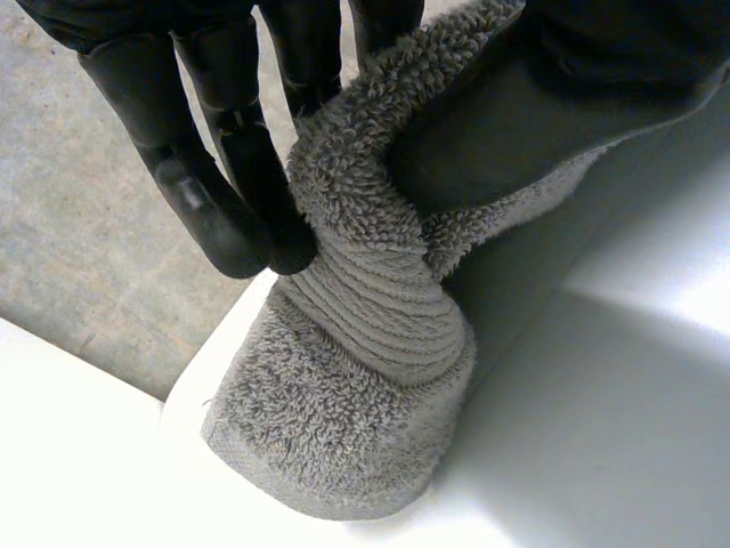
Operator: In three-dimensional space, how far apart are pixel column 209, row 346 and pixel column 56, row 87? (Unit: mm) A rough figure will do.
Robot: The 3D distance between pixel column 209, row 346 and pixel column 56, row 87 comes to 389mm.
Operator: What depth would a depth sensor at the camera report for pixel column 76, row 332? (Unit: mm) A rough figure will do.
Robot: The depth of pixel column 76, row 332 is 632mm.
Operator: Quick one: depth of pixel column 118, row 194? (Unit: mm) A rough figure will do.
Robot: Seen from the camera, pixel column 118, row 194 lies at a depth of 610mm.
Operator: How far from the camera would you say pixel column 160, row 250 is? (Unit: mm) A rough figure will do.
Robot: The picture puts pixel column 160, row 250 at a depth of 643mm.
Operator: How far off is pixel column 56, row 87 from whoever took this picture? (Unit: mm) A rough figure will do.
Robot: Pixel column 56, row 87 is at a depth of 562mm.
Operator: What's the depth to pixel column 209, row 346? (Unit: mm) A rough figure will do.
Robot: From the viewpoint of this photo, pixel column 209, row 346 is 649mm away.
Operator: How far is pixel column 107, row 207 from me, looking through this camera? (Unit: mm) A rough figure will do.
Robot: Pixel column 107, row 207 sits 610mm from the camera.
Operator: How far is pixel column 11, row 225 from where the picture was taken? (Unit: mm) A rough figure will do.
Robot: From where the picture was taken, pixel column 11, row 225 is about 579mm away.
